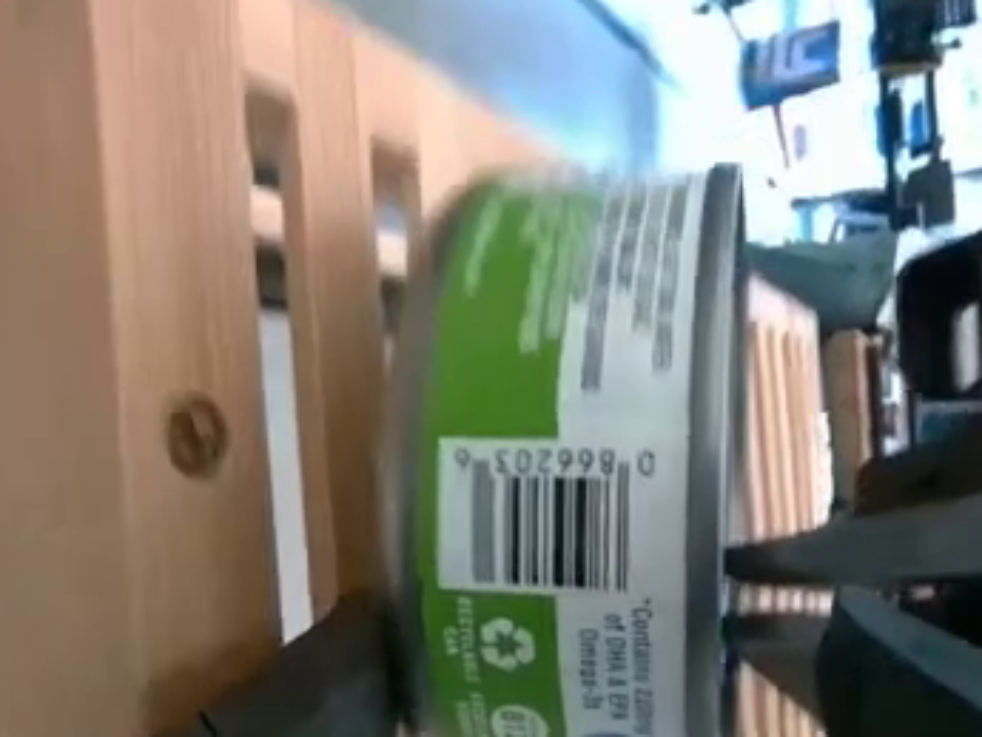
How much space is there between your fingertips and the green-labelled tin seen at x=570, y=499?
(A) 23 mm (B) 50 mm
A
